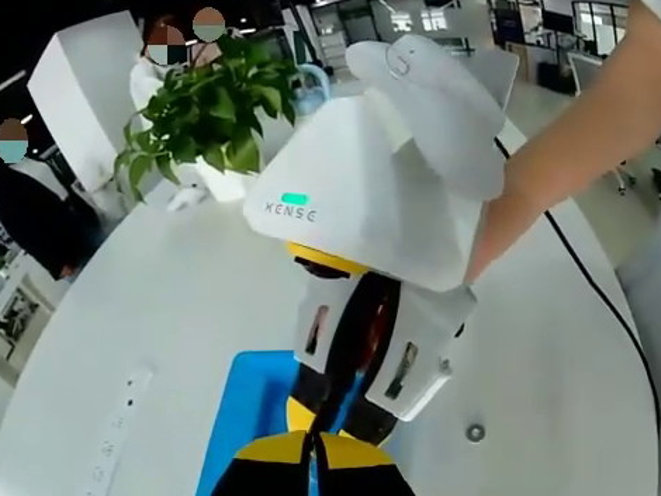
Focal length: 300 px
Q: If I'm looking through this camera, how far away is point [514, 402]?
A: 0.197 metres
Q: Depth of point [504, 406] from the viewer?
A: 0.197 metres
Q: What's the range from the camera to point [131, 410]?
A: 0.278 metres
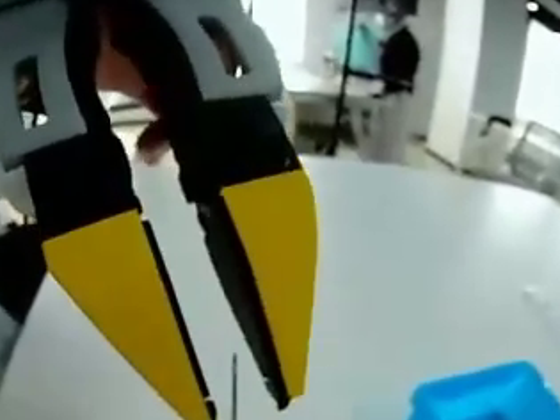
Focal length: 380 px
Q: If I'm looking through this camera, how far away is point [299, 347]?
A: 0.092 metres
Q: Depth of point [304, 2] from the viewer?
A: 3.096 metres
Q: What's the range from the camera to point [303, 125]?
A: 2.460 metres
